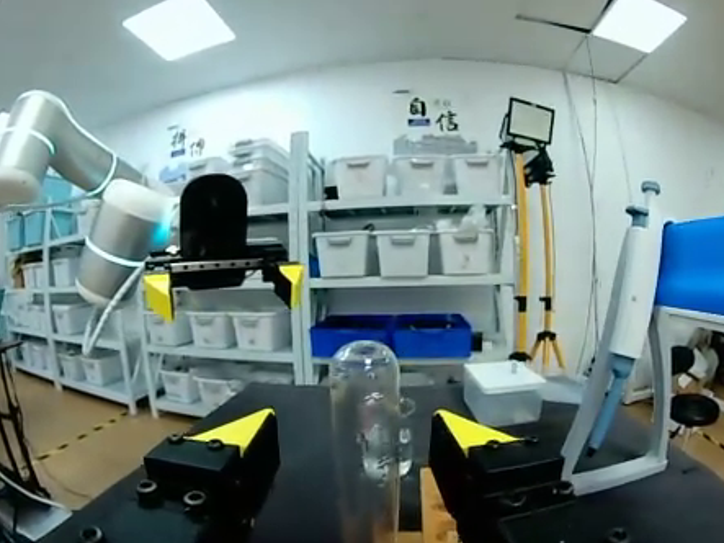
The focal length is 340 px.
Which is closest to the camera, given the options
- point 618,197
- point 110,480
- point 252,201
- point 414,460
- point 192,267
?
point 192,267

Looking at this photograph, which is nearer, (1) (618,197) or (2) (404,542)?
(2) (404,542)

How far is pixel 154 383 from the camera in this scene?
2102 millimetres

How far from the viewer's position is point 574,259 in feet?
7.012

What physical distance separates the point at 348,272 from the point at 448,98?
1.549 meters

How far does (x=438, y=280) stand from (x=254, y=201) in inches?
44.36

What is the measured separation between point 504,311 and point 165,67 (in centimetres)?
313.0

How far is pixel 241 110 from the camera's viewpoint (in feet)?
8.147

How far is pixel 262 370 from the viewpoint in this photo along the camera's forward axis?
2.151m

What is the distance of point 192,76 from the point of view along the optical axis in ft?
7.462

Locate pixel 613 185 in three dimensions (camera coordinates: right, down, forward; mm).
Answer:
(1955, -697, 2104)

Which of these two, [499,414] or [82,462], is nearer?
[499,414]

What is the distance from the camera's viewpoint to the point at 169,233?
422mm

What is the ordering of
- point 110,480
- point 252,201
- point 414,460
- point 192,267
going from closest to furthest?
point 192,267, point 414,460, point 110,480, point 252,201

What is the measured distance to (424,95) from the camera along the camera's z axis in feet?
7.566

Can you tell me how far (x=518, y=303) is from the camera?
1.595m

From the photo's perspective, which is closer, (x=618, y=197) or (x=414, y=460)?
(x=414, y=460)

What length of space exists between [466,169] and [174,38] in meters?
2.098

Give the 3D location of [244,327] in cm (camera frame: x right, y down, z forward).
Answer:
(-68.7, 32.4, 191.5)

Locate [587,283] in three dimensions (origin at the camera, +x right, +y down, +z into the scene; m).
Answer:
(1.634, 0.067, 2.117)

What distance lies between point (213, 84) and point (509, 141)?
2.417 meters

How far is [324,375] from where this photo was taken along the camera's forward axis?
2.100 meters

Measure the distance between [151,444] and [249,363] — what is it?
90.4 cm
